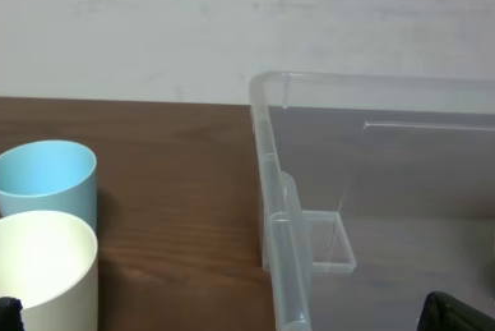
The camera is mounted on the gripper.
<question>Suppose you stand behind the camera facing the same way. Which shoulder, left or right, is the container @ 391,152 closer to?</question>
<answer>right</answer>
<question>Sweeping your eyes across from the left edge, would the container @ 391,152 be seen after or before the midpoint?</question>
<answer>after</answer>
